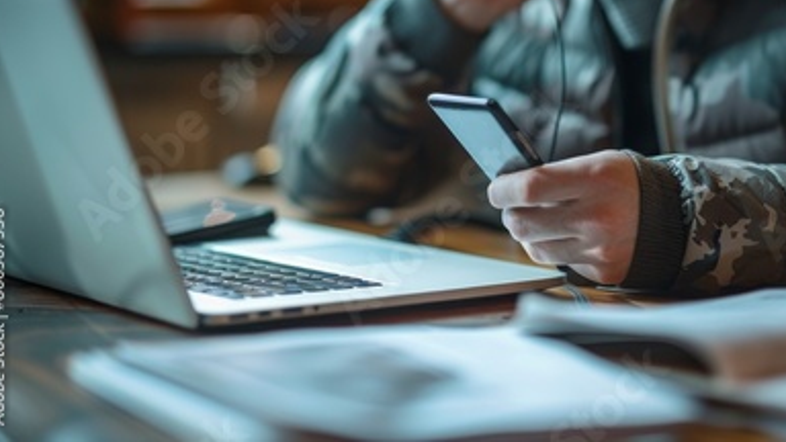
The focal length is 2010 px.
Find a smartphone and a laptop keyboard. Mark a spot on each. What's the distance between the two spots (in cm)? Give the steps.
Smartphone: pixel (486, 134), depth ≈ 135.7 cm
Laptop keyboard: pixel (254, 277), depth ≈ 142.9 cm
Gap across the image ≈ 19.3 cm
Depth gap = 142.9 - 135.7 = 7.2 cm
Total distance = √(gap across the image² + depth gap²) = √(19.3² + 7.2²) = 20.6 cm
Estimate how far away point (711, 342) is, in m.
1.098
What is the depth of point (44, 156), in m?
1.346
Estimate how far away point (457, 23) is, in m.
1.865
